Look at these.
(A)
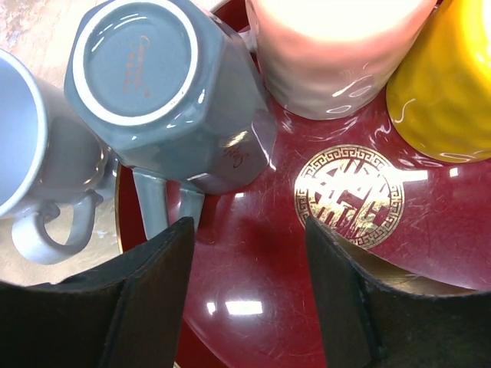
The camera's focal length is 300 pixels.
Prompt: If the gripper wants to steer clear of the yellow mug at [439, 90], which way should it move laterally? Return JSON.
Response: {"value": "left"}

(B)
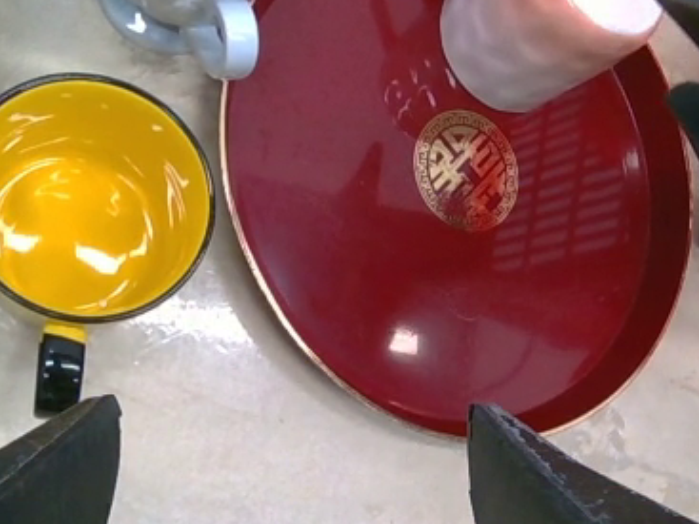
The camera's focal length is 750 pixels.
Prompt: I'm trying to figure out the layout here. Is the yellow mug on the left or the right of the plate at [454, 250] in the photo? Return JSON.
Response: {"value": "left"}

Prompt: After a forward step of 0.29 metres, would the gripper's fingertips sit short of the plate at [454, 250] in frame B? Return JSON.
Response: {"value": false}

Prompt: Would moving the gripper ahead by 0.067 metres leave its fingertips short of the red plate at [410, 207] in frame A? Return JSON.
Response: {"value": false}

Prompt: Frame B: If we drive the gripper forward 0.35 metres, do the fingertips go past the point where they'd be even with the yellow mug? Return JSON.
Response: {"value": true}

